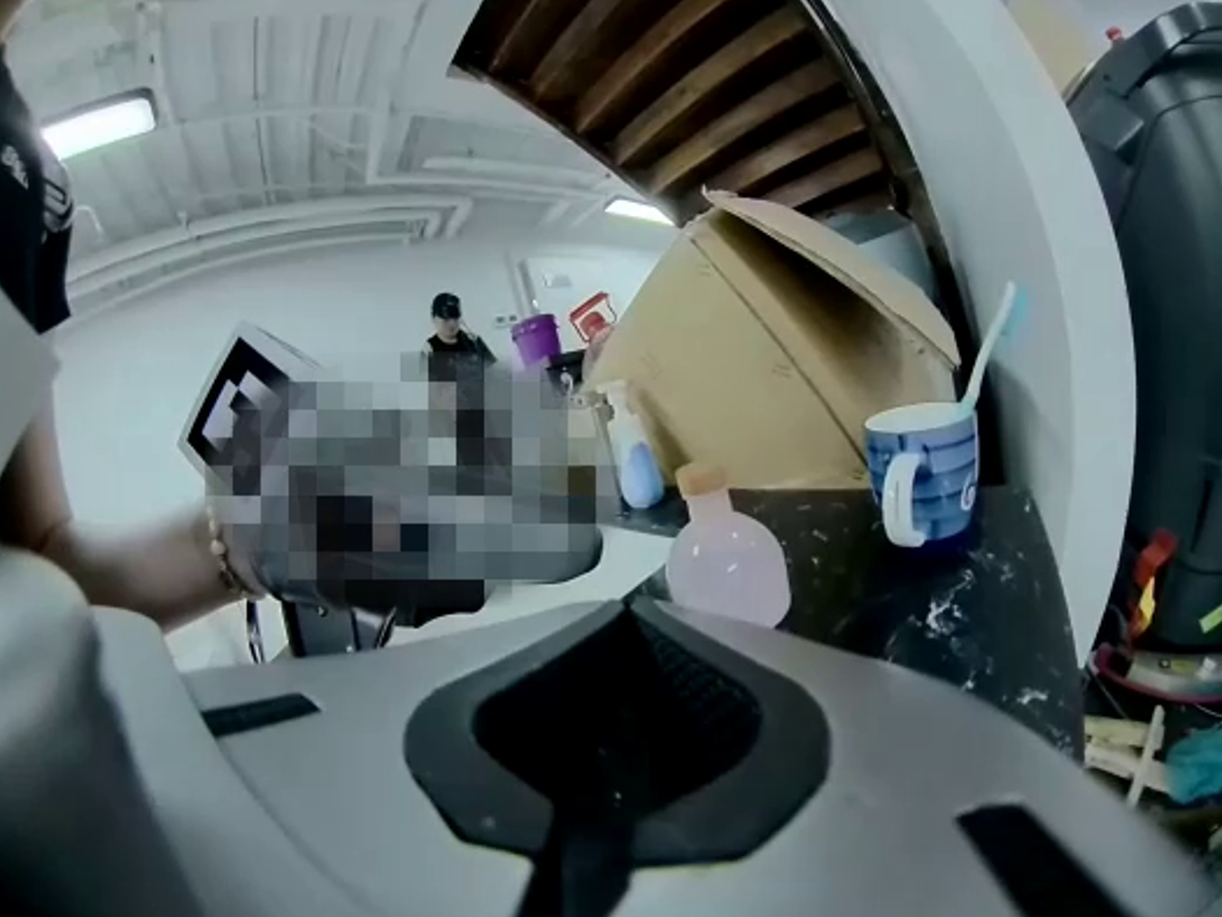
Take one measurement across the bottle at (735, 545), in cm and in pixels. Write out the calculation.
Real span ≈ 6.5 cm
Opposite edges: (679, 538), (783, 552)
Apparent span = √((783 - 679)² + (552 - 538)²) = 105 px
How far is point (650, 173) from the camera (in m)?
1.874
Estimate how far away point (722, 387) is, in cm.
38.1
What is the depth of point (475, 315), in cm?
252.8
